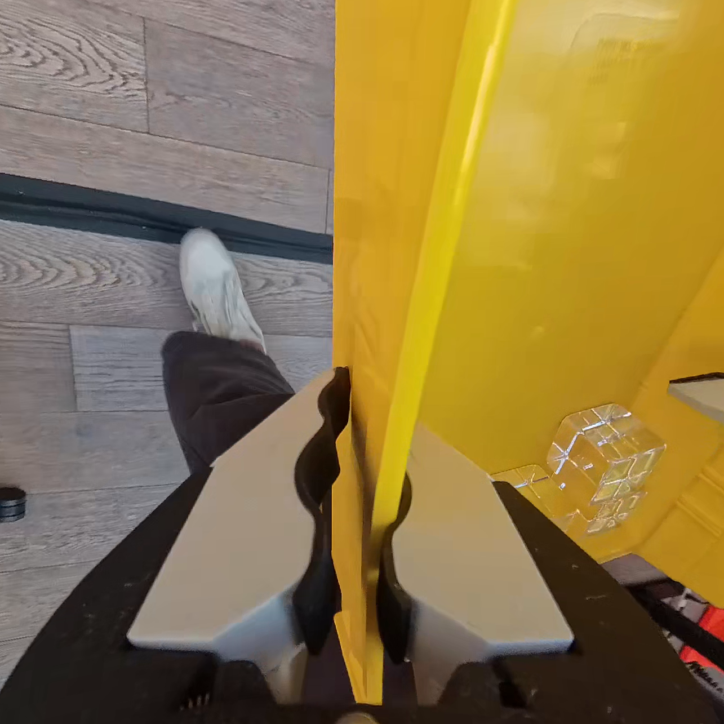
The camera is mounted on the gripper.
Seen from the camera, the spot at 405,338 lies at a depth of 7.8 cm.
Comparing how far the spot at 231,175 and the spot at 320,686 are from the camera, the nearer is the spot at 320,686.
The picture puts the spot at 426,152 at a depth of 7.4 cm.
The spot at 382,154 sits 9.5 cm from the camera.
